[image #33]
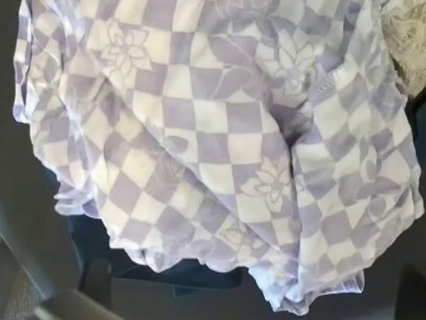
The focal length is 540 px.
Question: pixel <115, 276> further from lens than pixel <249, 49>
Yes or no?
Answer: Yes

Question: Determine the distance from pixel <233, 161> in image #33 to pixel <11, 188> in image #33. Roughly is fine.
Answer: The Euclidean distance from pixel <233, 161> in image #33 to pixel <11, 188> in image #33 measures 0.23 meters.

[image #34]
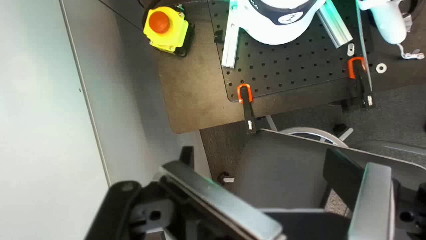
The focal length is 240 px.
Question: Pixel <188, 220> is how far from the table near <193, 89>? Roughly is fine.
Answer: From the table near <193, 89> to pixel <188, 220> it is 0.47 meters.

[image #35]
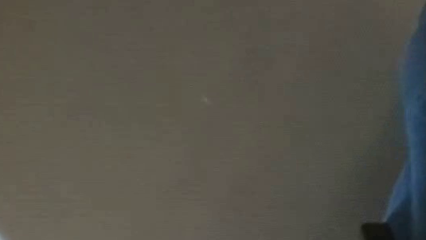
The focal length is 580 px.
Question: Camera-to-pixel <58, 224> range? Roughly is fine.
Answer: The camera is separated from pixel <58, 224> by 0.39 meters.

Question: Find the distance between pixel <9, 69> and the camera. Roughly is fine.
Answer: Pixel <9, 69> appears at a camera distance of 0.38 meters.

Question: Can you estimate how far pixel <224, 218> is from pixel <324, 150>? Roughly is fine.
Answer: Pixel <324, 150> and pixel <224, 218> sit about 0.07 meters from each other.

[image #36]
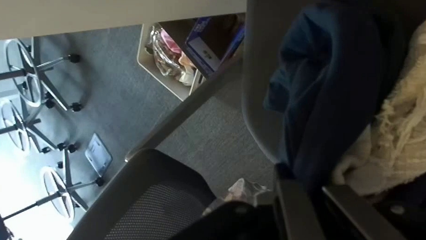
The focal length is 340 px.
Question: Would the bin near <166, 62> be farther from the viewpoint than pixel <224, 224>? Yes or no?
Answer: Yes

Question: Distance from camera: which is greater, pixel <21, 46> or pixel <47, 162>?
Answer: Between pixel <21, 46> and pixel <47, 162>, the object deeper in the scene is pixel <47, 162>.

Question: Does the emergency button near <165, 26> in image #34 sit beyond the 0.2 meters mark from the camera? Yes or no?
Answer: Yes

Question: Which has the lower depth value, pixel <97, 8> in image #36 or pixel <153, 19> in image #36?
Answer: Between pixel <153, 19> in image #36 and pixel <97, 8> in image #36, the nearer to the camera turns out to be pixel <97, 8> in image #36.

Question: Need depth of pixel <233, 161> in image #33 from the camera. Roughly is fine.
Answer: From the lens, pixel <233, 161> in image #33 is about 0.28 meters away.

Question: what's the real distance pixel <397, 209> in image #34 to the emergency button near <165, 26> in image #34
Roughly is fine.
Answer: The distance of pixel <397, 209> in image #34 from the emergency button near <165, 26> in image #34 is about 0.48 meters.

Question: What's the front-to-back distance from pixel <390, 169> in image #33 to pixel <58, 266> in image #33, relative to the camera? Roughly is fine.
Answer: The depth of pixel <58, 266> in image #33 minus the depth of pixel <390, 169> in image #33 comes out to 0.14 meters.

